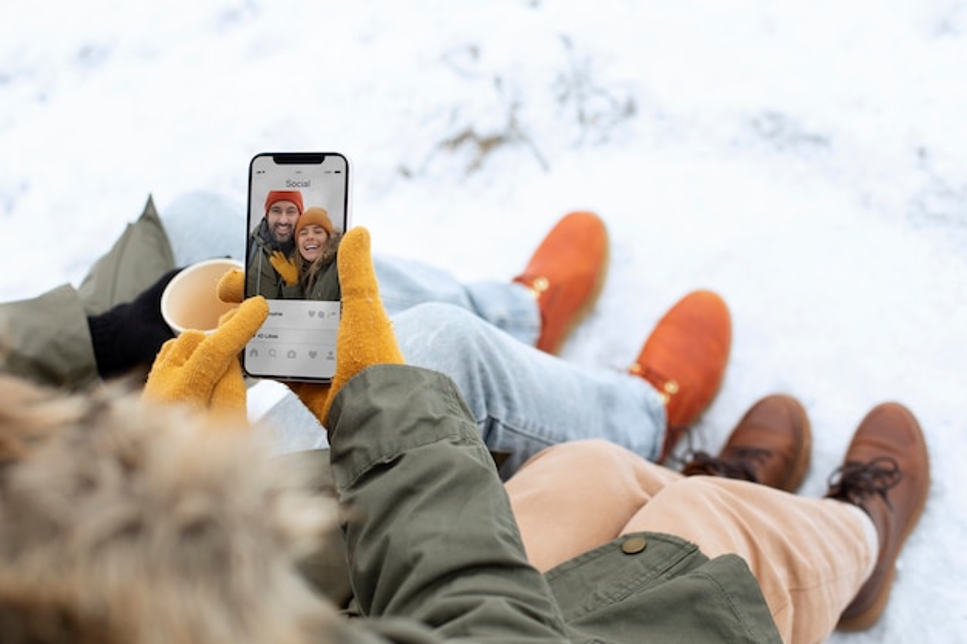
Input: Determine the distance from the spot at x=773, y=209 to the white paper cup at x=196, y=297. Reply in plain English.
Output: It's about 0.70 m.
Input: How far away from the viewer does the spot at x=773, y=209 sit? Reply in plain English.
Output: Its depth is about 1.43 m.
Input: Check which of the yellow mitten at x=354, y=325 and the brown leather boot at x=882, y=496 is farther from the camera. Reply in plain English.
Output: That's the brown leather boot.
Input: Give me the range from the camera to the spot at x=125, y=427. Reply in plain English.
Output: It's 0.64 m away.
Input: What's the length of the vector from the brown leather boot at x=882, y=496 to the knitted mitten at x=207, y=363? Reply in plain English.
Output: About 0.71 m, straight-line.
